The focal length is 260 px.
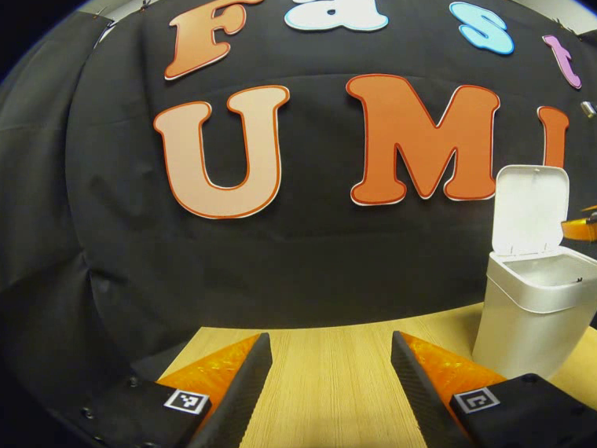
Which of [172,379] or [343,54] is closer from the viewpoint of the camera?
[172,379]

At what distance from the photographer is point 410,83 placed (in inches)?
16.25

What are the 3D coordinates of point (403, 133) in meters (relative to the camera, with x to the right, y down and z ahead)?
(0.207, -0.211, 0.446)

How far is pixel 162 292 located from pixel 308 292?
1.332ft

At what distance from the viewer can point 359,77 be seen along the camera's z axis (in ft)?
1.375

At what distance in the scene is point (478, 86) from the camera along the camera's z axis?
390mm

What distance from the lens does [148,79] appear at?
46.8cm

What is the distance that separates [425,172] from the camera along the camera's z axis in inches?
18.50

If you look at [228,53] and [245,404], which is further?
[228,53]

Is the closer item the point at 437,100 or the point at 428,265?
the point at 437,100

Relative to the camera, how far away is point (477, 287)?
56.4 cm

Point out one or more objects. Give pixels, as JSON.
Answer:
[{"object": "white garbage bin", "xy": [539, 318]}]

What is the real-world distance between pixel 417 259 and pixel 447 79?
49.3 centimetres

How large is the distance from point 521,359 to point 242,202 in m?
0.631

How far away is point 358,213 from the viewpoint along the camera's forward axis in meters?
0.513

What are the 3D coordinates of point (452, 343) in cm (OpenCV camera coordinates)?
(38.9, 35.6, 49.1)

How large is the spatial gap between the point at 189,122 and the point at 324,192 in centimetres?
35.1

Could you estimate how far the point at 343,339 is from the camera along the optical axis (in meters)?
0.600
